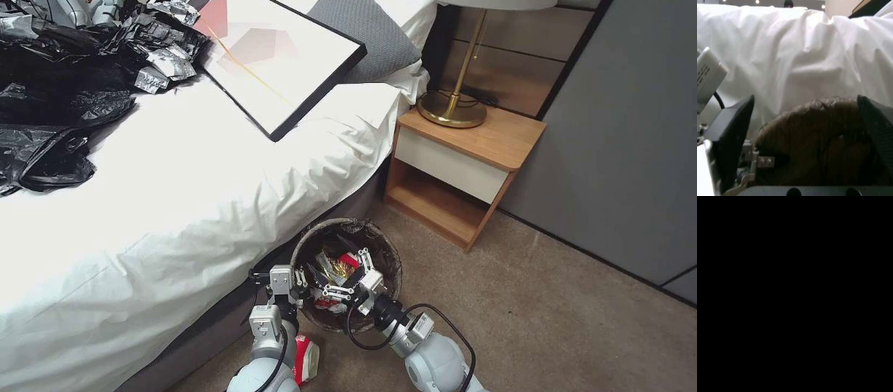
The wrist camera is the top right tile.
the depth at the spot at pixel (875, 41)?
Looking through the camera, the spot at pixel (875, 41) is about 27.8 centimetres away.
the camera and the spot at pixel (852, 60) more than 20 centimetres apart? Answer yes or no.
Yes.
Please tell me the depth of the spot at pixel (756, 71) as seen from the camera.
From the lens, the spot at pixel (756, 71) is about 28.4 centimetres away.
